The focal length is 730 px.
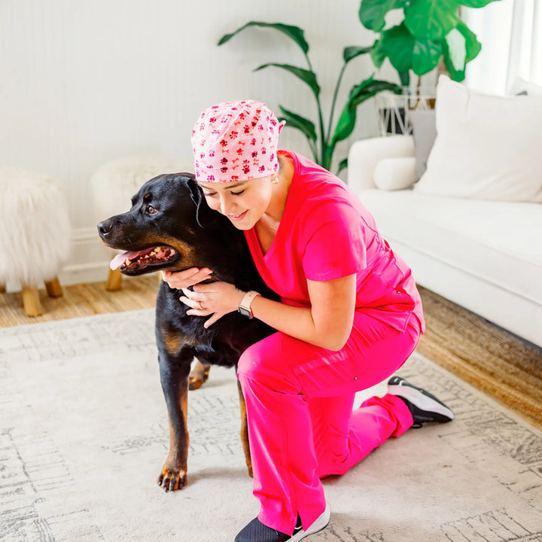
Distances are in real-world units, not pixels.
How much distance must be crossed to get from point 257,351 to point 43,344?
1413 millimetres

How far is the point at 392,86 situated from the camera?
3.67 meters

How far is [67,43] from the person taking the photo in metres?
3.32

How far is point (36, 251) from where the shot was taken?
3.03 meters

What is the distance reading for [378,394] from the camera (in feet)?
7.11

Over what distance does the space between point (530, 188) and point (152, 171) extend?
1585mm

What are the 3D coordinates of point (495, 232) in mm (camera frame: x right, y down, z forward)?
(780, -135, 2521)

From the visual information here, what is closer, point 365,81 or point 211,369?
point 211,369

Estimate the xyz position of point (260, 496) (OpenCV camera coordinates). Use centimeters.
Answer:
(-2, 50, 163)

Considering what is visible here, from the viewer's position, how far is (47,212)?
9.83 ft

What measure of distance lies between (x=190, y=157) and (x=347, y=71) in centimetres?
104

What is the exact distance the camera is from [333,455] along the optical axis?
1.85m

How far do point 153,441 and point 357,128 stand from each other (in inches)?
99.9

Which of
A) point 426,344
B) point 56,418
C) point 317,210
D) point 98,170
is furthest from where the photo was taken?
point 98,170

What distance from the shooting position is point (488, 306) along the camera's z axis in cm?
253

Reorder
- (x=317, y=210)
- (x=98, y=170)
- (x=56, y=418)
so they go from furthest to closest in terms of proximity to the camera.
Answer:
(x=98, y=170) > (x=56, y=418) > (x=317, y=210)

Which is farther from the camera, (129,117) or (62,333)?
(129,117)

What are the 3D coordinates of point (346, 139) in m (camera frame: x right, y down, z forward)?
(0.43, -0.74, 4.11)

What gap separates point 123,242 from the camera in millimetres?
1591

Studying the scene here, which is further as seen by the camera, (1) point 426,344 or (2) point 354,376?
(1) point 426,344

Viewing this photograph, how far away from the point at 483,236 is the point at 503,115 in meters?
0.66

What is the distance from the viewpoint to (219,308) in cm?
164

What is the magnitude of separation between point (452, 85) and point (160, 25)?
1420 millimetres
